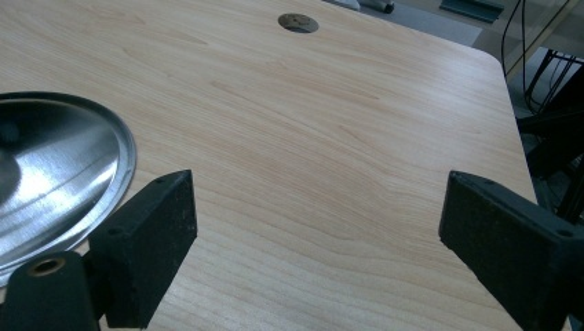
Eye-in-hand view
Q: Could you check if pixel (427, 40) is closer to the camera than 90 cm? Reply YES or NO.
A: YES
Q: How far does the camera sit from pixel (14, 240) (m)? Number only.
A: 0.149
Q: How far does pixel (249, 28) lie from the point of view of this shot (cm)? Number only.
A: 32.7
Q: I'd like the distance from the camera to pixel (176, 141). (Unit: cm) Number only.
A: 20.9
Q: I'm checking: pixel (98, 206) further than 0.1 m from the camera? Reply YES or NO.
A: YES
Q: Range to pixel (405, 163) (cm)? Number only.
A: 22.9
